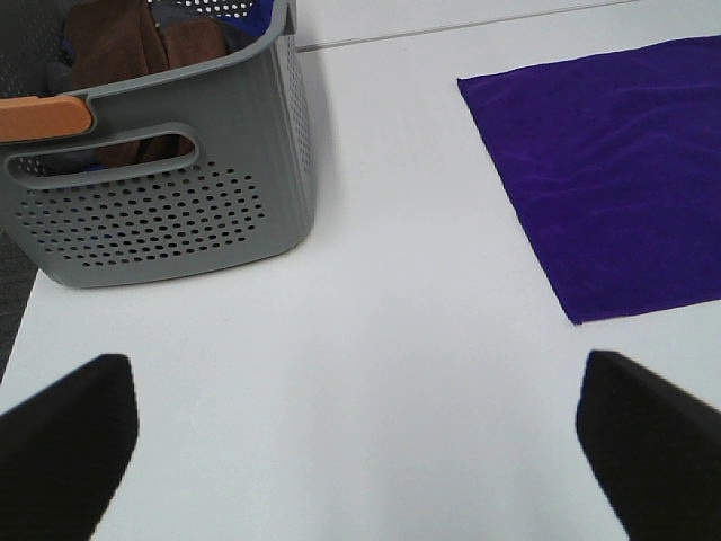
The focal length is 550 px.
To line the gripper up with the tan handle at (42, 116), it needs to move 176 mm to the left.
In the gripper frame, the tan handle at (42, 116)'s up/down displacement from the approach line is 28 mm up.
